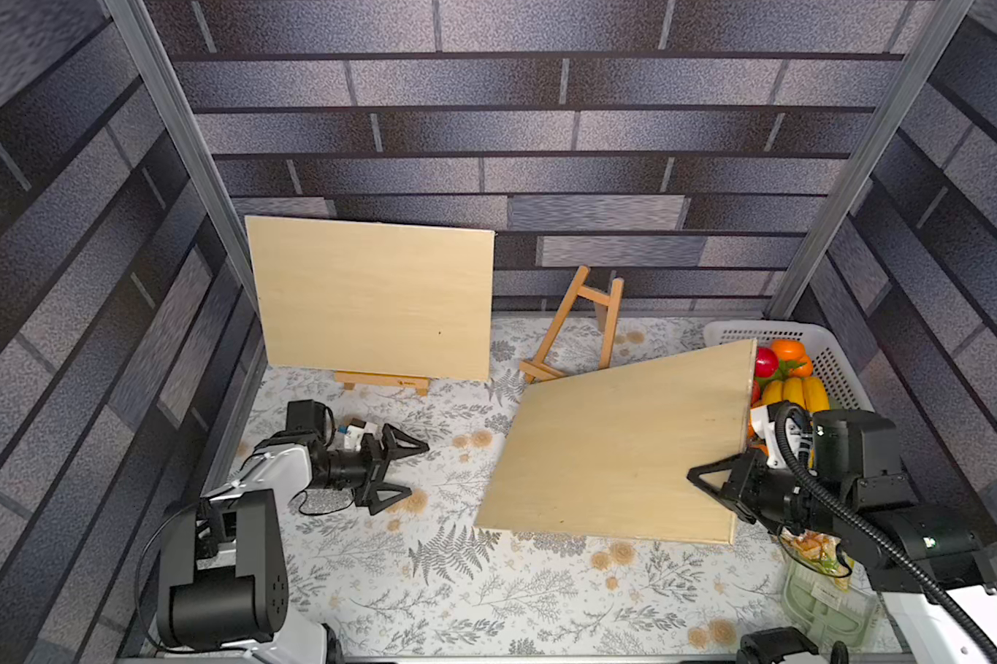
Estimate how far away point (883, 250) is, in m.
0.93
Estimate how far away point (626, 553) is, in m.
0.88
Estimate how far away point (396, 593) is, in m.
0.85
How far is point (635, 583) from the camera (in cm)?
85.7
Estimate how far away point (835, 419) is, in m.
0.51
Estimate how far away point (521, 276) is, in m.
1.20
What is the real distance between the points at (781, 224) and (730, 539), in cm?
77.4
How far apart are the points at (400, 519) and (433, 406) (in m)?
0.25
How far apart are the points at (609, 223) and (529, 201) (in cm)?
17.8
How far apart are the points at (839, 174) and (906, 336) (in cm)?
33.7
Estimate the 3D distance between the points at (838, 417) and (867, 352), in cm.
58.1
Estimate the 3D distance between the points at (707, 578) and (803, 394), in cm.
37.4
